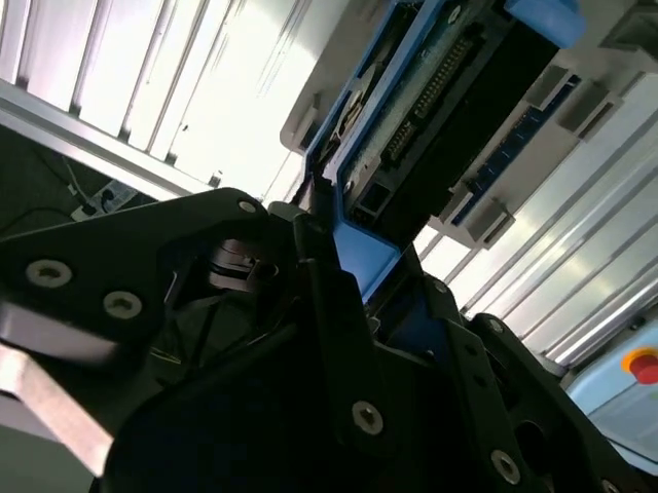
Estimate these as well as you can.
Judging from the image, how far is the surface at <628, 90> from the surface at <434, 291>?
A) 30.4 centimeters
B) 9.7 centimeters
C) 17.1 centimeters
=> A
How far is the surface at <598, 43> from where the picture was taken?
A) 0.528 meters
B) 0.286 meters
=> B
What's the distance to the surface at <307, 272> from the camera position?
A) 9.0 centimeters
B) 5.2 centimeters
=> A
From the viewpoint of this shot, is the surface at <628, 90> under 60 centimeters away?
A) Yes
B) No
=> A
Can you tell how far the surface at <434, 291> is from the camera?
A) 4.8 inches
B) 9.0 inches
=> A
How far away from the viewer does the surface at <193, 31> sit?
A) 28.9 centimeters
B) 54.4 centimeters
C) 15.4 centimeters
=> A
